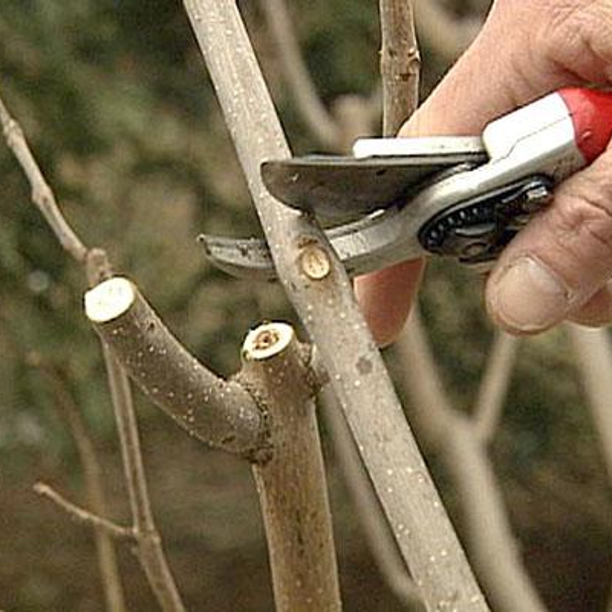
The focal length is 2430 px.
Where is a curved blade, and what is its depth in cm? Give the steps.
Pixel: (354, 181)
Opposite edges: (268, 188), (485, 158)
Span in the image = √((485 - 268)² + (188 - 158)²) = 219 px
Actual span ≈ 7.1 cm
Depth = focal length · actual span / span in the image = 2430 · 7.1 / 219 = 78.8 cm
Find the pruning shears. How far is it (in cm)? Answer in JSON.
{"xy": [481, 195], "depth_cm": 80.3}
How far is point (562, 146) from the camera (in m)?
0.80
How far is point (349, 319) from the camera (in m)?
0.74
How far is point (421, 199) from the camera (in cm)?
81.0
